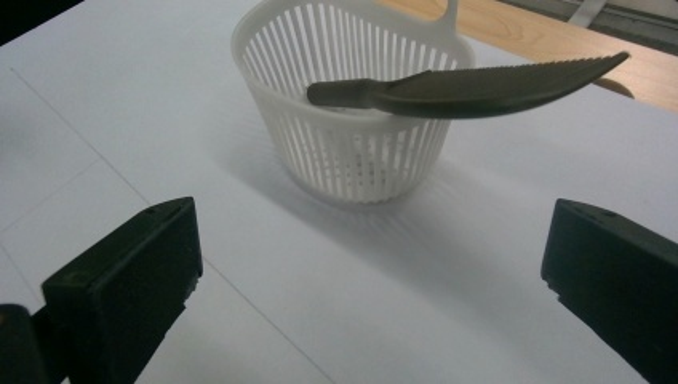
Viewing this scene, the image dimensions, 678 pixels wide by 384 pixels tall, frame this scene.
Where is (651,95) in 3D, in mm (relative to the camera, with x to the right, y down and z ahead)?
(268, -82, 295)

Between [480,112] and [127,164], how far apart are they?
0.926ft

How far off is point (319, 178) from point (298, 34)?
0.110m

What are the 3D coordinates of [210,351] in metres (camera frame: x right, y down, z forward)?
(-0.076, 0.095, 0.206)

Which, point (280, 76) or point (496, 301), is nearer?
point (496, 301)

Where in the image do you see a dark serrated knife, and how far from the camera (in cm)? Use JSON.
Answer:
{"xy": [480, 85], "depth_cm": 13.4}

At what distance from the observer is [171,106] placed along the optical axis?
319 mm

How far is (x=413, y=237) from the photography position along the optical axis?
230mm

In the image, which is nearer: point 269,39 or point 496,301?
point 496,301

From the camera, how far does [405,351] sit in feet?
0.644

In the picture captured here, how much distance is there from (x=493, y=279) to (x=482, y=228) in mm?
34

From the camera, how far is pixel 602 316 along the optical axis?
76mm

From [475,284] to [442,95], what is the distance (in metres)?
0.127

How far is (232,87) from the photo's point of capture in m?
0.323

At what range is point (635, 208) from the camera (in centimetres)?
22.5

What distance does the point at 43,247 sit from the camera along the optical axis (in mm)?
254

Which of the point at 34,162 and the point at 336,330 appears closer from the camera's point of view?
the point at 336,330

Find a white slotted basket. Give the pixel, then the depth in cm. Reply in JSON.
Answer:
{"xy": [352, 120], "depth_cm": 16.4}

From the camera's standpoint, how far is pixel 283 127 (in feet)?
0.665
